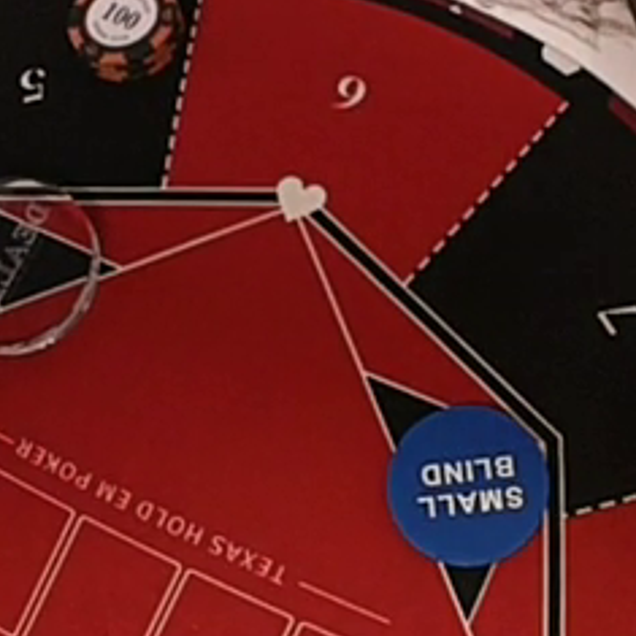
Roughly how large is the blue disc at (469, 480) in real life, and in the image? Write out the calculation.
True size ≈ 4.7 cm
Opposite edges: (469, 407), (469, 564)
Apparent size = 564 - 407 = 157 px
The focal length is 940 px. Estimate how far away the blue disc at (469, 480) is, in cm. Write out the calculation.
Depth = focal length × true size / apparent size = 940 × 4.7 / 157 = 28.1 cm
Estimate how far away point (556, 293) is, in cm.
29.1
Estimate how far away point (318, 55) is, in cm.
32.8
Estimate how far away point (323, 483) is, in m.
0.275
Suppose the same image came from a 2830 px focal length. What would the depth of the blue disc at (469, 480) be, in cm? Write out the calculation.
Depth = focal length × true size / apparent size = 2830 × 4.7 / 157 = 84.7 cm
